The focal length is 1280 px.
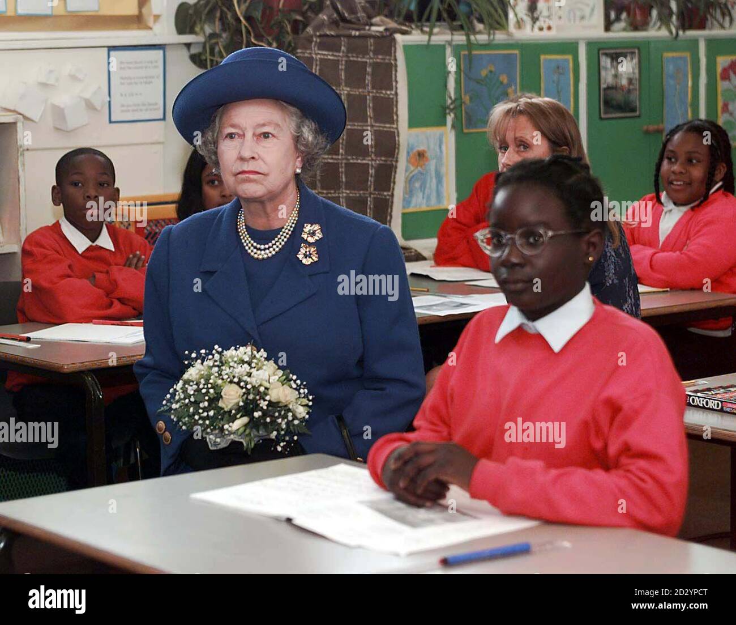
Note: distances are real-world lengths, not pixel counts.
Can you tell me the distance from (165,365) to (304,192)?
576 mm

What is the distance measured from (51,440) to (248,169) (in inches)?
66.9

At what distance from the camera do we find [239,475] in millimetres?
2406

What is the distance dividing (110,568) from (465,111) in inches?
194

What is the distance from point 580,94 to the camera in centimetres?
770

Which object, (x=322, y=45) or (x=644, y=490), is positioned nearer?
(x=644, y=490)

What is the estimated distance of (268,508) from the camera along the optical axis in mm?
2115

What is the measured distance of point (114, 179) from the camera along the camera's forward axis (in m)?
5.15

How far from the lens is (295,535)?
199 centimetres

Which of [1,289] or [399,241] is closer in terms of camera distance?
[1,289]

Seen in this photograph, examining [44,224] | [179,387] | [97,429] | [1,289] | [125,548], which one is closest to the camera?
[125,548]

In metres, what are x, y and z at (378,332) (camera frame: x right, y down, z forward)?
(0.03, 0.05, 3.22)

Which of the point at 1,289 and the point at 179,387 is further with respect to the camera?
the point at 1,289

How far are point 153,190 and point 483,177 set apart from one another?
1.64m

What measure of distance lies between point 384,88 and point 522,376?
15.2 feet

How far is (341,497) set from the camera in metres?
2.18

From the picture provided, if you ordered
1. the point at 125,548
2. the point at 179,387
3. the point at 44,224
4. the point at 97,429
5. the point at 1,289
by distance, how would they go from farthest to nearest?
the point at 44,224 → the point at 1,289 → the point at 97,429 → the point at 179,387 → the point at 125,548

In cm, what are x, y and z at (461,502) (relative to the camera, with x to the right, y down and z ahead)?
(16, 32, 213)

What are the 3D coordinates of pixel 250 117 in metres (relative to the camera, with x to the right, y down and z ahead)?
(-0.29, -0.49, 3.20)

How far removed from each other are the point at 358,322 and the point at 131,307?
70.2 inches

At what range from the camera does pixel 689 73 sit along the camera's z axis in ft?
26.9

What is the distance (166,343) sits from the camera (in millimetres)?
3293

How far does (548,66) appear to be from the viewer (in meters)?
7.49
